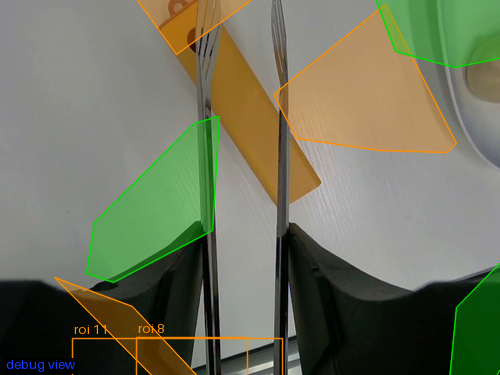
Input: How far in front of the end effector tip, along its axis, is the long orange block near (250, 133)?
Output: 5.6in.
